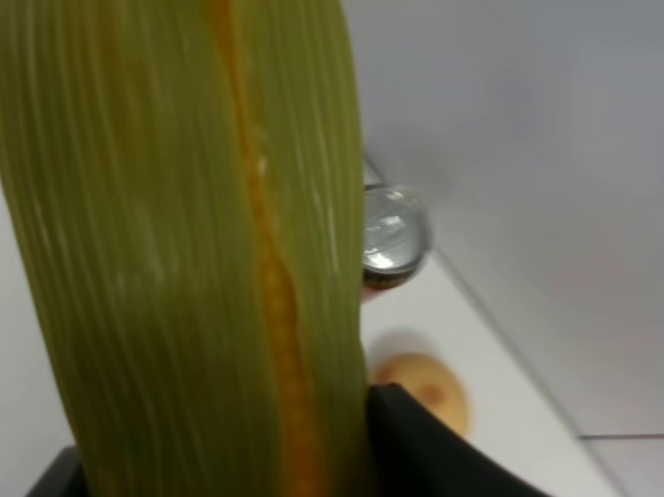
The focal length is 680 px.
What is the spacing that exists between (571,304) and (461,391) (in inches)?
4.15

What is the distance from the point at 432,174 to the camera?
51.3 centimetres

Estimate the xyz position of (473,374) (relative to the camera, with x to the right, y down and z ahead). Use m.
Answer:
(0.099, 0.089, 0.481)

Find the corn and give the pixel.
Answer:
(189, 238)

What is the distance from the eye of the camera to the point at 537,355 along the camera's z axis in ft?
1.618

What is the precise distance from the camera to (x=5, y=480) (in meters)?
0.407

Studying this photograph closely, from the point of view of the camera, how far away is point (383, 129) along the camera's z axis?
527 millimetres

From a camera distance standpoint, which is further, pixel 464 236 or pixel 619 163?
pixel 464 236

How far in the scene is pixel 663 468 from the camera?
1.608 ft

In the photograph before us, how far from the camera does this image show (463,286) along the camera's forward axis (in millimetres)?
496

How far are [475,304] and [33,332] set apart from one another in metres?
0.298

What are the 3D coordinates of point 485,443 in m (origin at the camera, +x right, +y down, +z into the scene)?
(0.105, 0.133, 0.470)

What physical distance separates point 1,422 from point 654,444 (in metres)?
0.435

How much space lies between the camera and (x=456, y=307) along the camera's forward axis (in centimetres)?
49.1

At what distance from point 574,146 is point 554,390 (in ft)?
0.621

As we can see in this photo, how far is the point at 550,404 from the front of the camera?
487 millimetres
